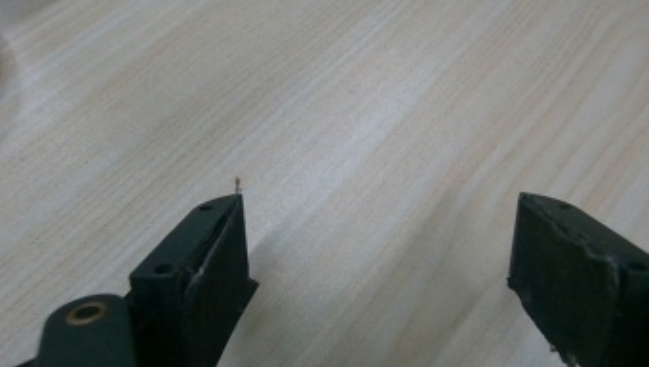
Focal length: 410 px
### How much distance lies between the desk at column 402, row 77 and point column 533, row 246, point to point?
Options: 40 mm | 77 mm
77 mm

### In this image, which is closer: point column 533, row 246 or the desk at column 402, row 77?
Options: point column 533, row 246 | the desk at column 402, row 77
point column 533, row 246

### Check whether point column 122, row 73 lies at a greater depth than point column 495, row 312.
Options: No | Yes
Yes

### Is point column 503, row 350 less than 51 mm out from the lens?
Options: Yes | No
No

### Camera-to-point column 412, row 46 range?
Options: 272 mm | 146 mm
146 mm

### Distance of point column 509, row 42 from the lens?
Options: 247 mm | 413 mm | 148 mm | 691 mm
148 mm

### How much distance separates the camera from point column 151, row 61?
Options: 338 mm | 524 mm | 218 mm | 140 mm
140 mm

